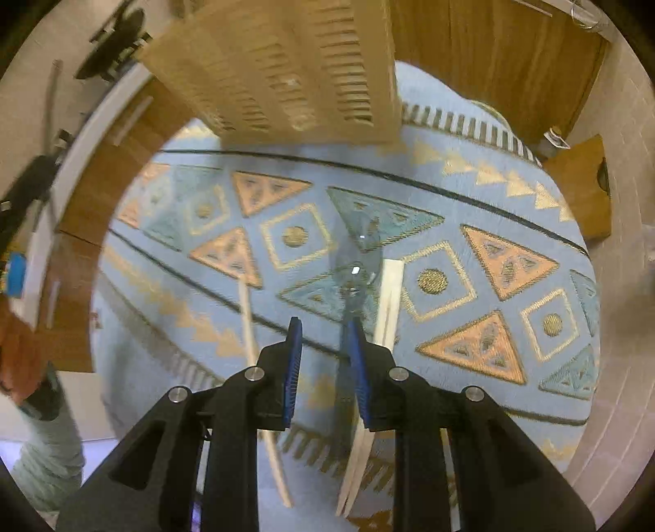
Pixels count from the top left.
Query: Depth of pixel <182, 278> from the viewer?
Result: Approx. 207 mm
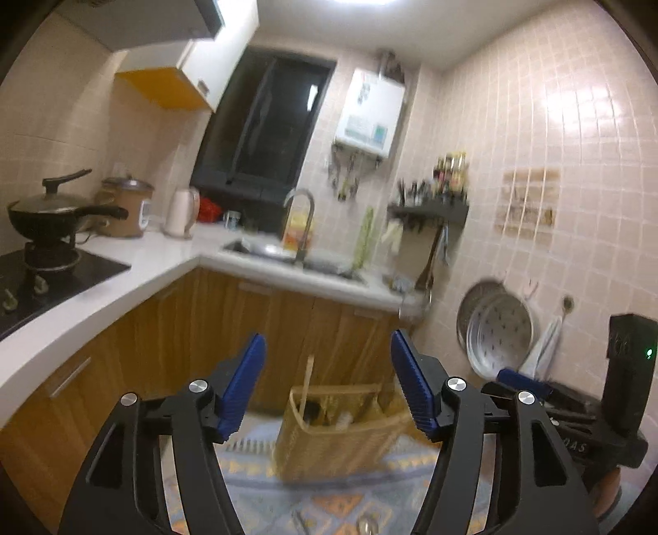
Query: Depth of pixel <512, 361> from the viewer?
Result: Approx. 569 mm
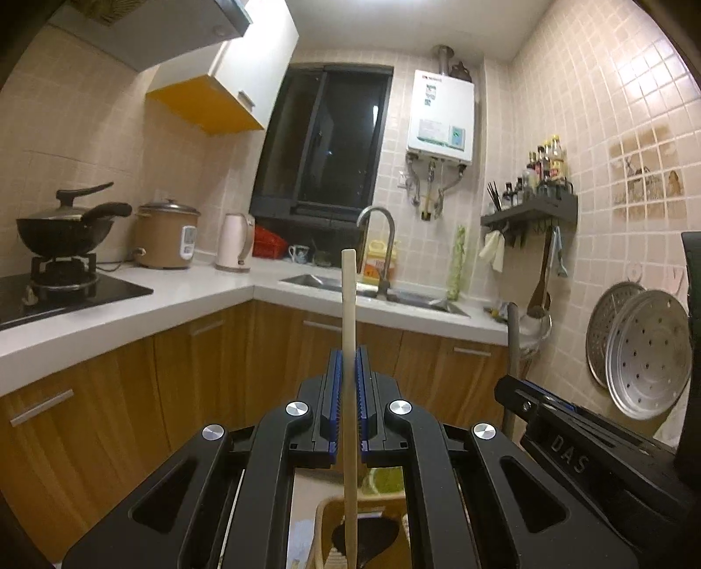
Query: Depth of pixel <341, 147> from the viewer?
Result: Approx. 1393 mm
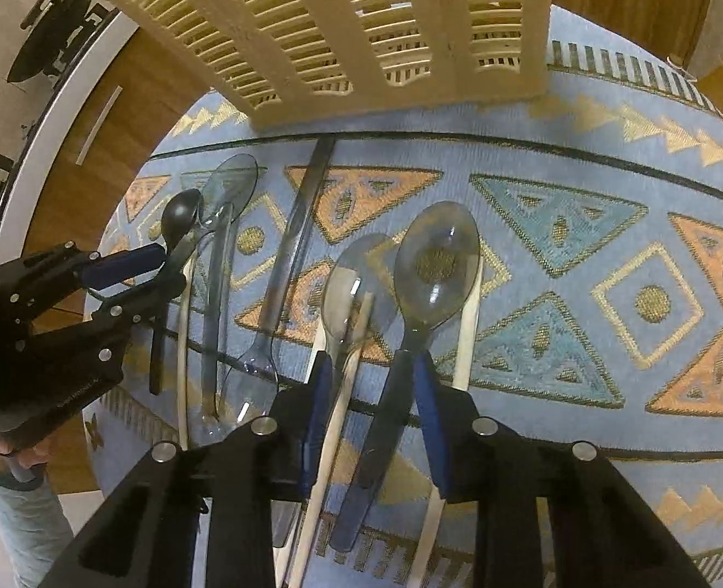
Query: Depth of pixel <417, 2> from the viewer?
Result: Approx. 92 mm
